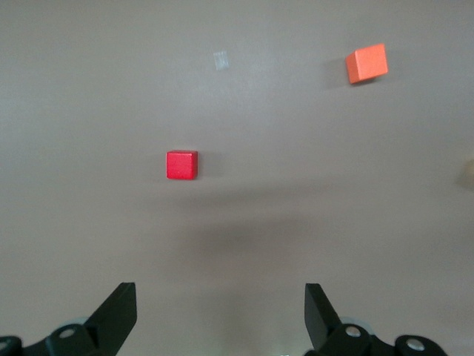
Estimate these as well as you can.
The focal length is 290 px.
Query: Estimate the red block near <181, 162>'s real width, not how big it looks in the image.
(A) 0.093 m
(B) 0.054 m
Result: (B) 0.054 m
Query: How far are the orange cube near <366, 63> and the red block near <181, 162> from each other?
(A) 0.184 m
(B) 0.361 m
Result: (B) 0.361 m
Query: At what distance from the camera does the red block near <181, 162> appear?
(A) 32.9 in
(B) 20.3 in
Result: (B) 20.3 in
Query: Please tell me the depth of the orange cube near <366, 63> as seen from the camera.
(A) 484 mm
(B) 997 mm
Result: (A) 484 mm
